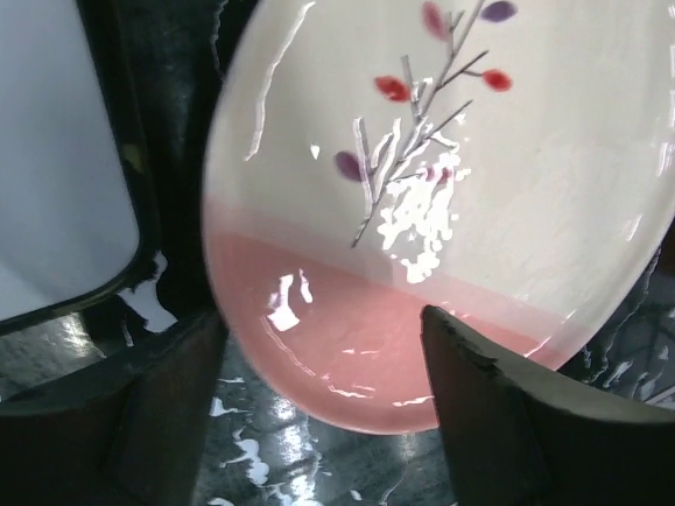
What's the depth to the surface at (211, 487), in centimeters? 18.1 centimeters.
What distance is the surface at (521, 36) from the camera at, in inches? 5.8 inches.
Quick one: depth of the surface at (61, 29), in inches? 3.9 inches.
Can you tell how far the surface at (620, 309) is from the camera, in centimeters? 25.6 centimeters.
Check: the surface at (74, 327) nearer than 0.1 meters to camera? No.
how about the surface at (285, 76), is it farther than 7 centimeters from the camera Yes.
